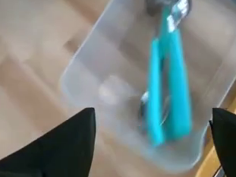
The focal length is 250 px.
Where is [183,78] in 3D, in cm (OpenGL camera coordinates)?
(6.8, 1.1, -25.3)

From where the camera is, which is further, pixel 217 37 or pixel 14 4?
pixel 14 4

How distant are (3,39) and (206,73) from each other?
0.256 meters

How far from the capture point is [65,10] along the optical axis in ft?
1.017

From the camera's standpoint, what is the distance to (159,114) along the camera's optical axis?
246 mm

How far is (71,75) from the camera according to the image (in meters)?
0.305

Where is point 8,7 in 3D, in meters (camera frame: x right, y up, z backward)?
(-0.141, 0.105, -0.319)

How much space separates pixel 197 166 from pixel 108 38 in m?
0.182

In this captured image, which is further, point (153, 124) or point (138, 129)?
point (138, 129)

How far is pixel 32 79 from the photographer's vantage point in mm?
310

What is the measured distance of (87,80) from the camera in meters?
0.302

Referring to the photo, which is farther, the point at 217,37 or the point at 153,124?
the point at 217,37

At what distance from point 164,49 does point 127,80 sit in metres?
0.062

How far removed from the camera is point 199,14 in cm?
28.9

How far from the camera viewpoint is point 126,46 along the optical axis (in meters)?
0.298

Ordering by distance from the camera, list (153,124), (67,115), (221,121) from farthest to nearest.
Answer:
(67,115) > (153,124) > (221,121)

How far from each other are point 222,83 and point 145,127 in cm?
10.4

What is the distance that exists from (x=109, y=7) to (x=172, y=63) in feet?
0.368

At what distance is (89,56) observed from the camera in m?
0.303

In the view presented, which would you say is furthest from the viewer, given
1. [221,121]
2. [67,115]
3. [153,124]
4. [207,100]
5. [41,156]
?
[67,115]

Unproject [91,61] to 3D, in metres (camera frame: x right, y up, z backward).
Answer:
(-0.032, 0.034, -0.302)

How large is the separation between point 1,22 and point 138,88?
19.4 cm

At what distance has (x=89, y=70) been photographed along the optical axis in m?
0.302
